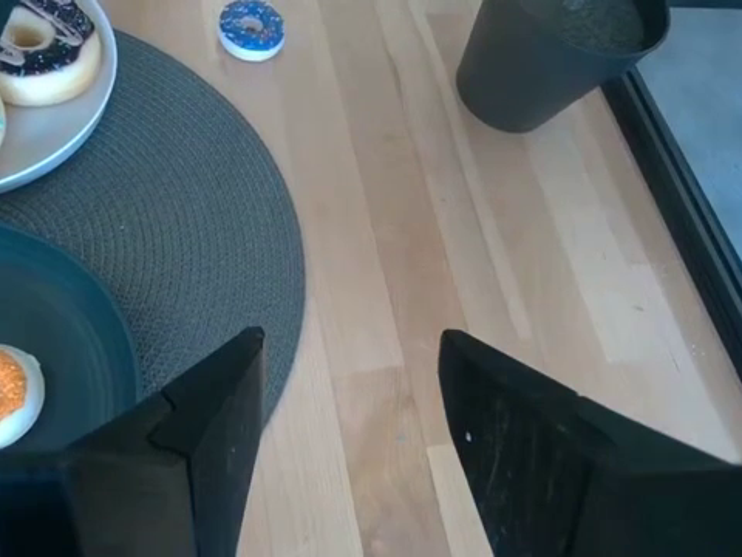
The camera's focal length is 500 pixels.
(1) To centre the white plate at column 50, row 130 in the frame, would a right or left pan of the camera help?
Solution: left
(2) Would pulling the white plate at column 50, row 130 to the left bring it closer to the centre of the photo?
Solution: no
